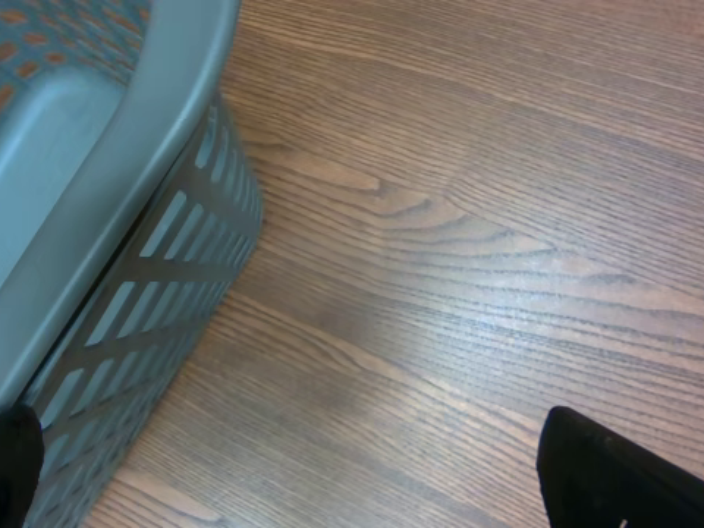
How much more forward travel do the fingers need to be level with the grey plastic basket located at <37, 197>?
30.7 centimetres forward.
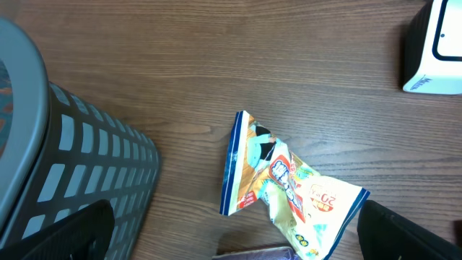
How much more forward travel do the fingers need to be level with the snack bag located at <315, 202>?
17.0 centimetres forward.
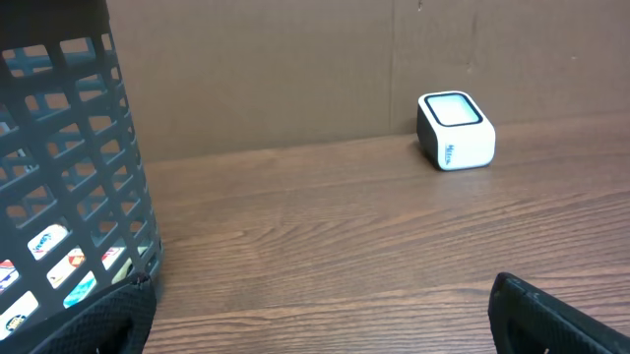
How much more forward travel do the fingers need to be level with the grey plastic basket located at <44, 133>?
10.2 centimetres forward.
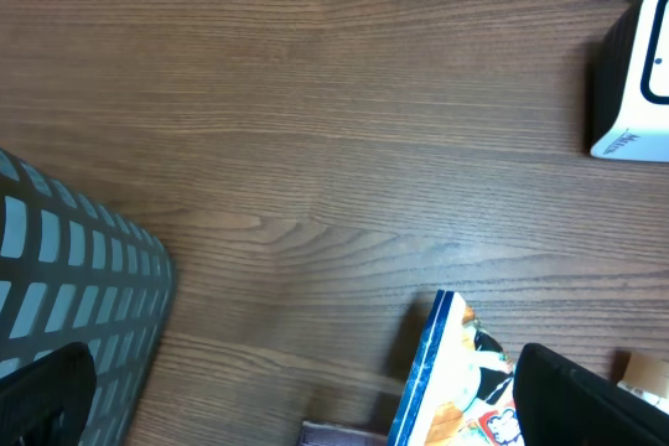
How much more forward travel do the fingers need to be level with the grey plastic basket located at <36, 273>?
8.5 centimetres forward.
